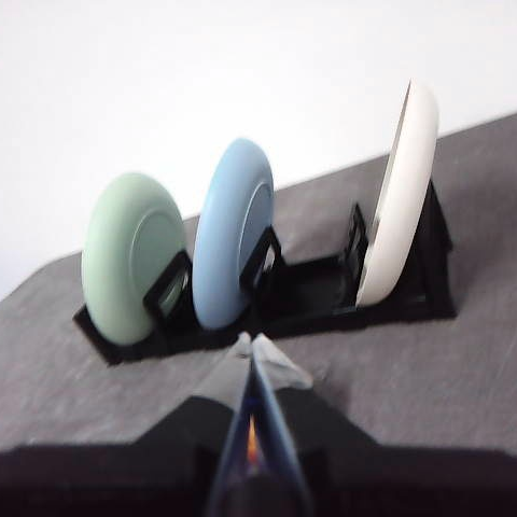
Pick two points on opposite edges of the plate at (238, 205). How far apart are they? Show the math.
Real size ~ 17.8 cm
Edges: (205, 327), (257, 146)
Size in pixels = sqrt((257 - 205)**2 + (327 - 146)**2) = 188 px
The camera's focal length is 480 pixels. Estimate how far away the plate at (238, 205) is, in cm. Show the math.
Distance = focal length * real size / size in pixels = 480 * 17.8 / 188 = 45.4 cm
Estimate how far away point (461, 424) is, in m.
0.319
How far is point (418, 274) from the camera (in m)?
0.415
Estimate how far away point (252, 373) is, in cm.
11.1
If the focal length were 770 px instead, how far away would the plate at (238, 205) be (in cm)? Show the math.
Distance = focal length * real size / size in pixels = 770 * 17.8 / 188 = 72.9 cm
